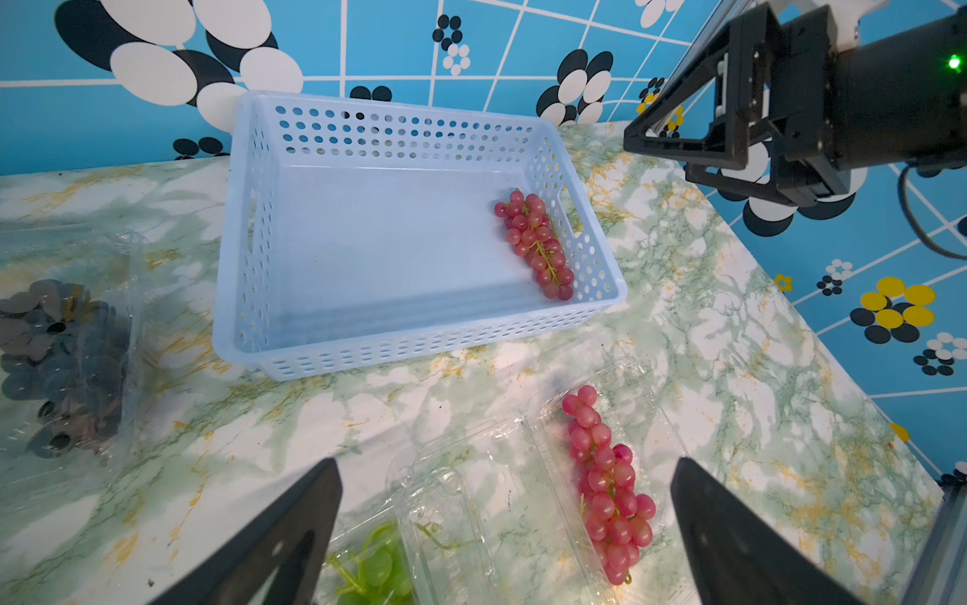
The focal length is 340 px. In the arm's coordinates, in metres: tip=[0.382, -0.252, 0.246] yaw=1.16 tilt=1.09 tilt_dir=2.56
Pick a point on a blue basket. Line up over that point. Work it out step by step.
Blue basket: at (370, 267)
Spot straight below the gripper: (413, 509)
Gap right in the picture ~ -0.073 m
Gap up in the picture ~ 0.206 m
Picture right, in the arm's axes = (cos(yaw), sin(yaw)) = (cos(1.16), sin(1.16)) = (0.399, 0.917)
Picture up, in the arm's axes = (-sin(yaw), cos(yaw)) = (-0.917, 0.399)
Move = gap right * picture right + gap up * picture up = -0.073 * (0.399, 0.917) + 0.206 * (-0.917, 0.399) = (-0.218, 0.015) m
New position = tip + move = (0.382, -0.252) + (-0.218, 0.015) = (0.164, -0.237) m
Length of the move = sqrt((-0.218)**2 + 0.015**2) = 0.219 m
Lined up before moving (within 0.02 m)? 0.219 >= 0.02, so no
